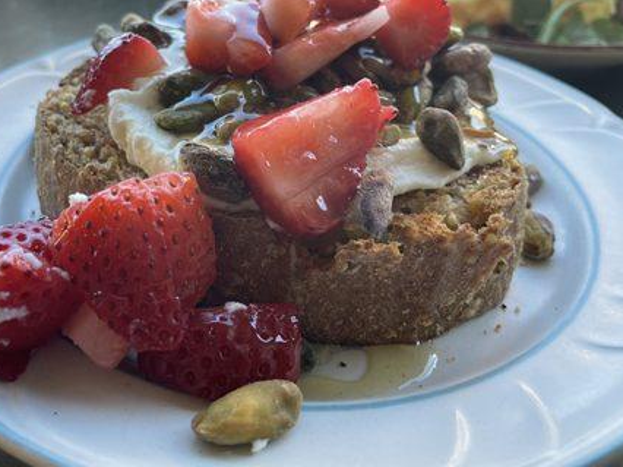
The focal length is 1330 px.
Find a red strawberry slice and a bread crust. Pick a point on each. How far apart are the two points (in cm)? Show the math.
Red strawberry slice: at (141, 256), depth: about 22.3 cm
Bread crust: at (325, 274), depth: about 24.5 cm
Offset across the image: about 3.2 cm
Depth offset = 24.5 - 22.3 = 2.2 cm
Total distance = sqrt(offset across the image^2 + depth offset^2) = sqrt(3.2^2 + 2.2^2) = 3.9 cm
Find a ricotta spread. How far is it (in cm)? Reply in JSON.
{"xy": [389, 158], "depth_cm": 25.2}
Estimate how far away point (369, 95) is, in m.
0.244
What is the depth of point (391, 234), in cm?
24.6
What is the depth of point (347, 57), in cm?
26.8
